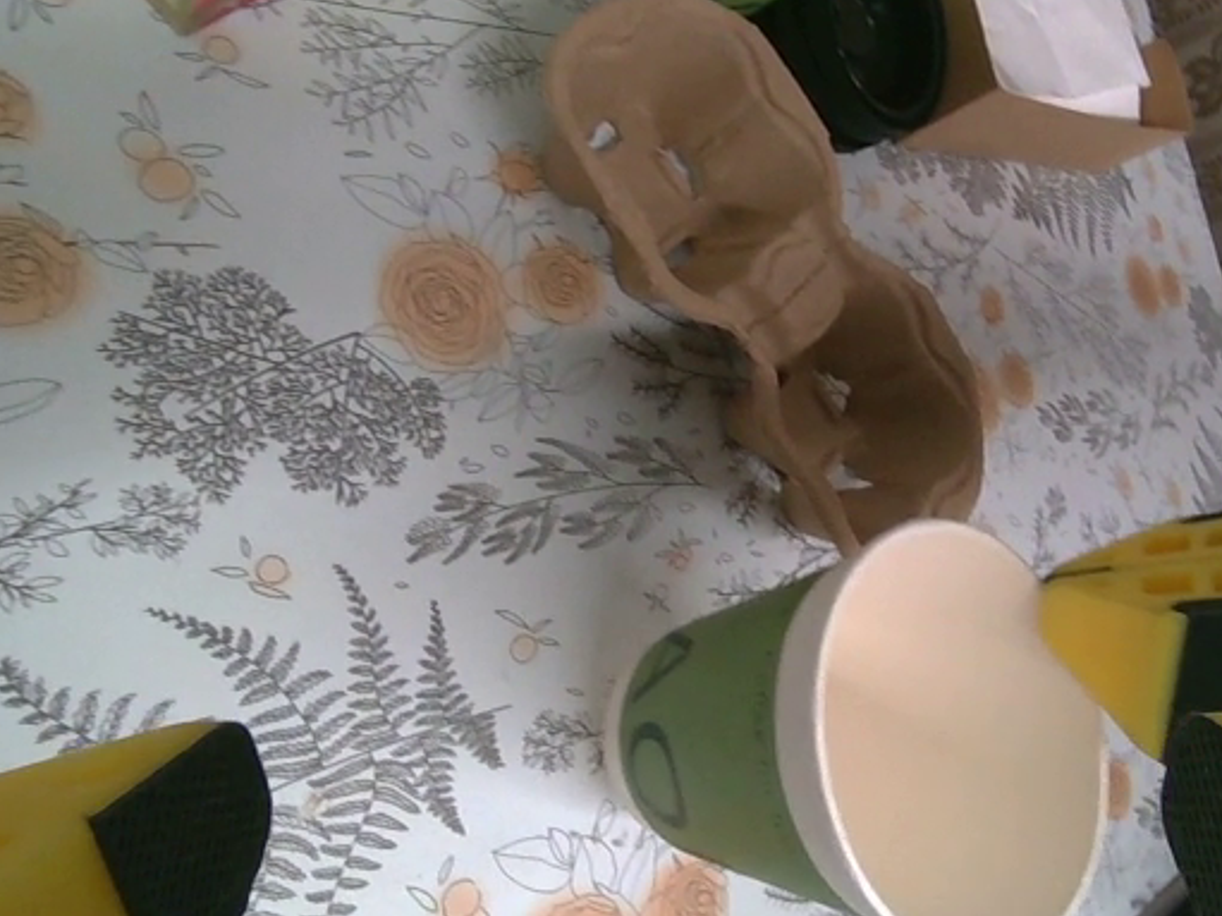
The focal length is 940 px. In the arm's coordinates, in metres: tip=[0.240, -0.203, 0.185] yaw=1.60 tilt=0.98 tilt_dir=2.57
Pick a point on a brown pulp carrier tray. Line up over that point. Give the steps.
Brown pulp carrier tray: at (685, 142)
Where the gripper would land: (254, 735)
Error right in the image ≈ 0.119 m
Error up in the image ≈ 0.203 m
Image right, in the arm's axes = (cos(yaw), sin(yaw)) = (cos(1.60), sin(1.60)) = (-0.029, 1.000)
Image up, in the arm's axes = (-sin(yaw), cos(yaw)) = (-1.000, -0.029)
Move = error right × image right + error up × image up = 0.119 × (-0.029, 1.000) + 0.203 × (-1.000, -0.029) = (-0.206, 0.113) m
Target = tip + move = (0.240, -0.203) + (-0.206, 0.113) = (0.034, -0.090) m
Distance to move = √((-0.206)² + 0.113²) = 0.235 m
Lined up to begin with (within 0.02 m)? 0.235 ≥ 0.02, so no
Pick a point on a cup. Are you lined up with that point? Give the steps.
Cup: at (871, 740)
Where the gripper would land: (254, 735)
Error right in the image ≈ 0.127 m
Error up in the image ≈ -0.003 m
Image right, in the arm's axes = (cos(yaw), sin(yaw)) = (cos(1.60), sin(1.60)) = (-0.029, 1.000)
Image up, in the arm's axes = (-sin(yaw), cos(yaw)) = (-1.000, -0.029)
Move = error right × image right + error up × image up = 0.127 × (-0.029, 1.000) + (-0.003) × (-1.000, -0.029) = (-0.001, 0.127) m
Target = tip + move = (0.240, -0.203) + (-0.001, 0.127) = (0.239, -0.076) m
Distance to move = √((-0.001)² + 0.127²) = 0.127 m
Lined up (within 0.02 m)? 0.127 ≥ 0.02, so no
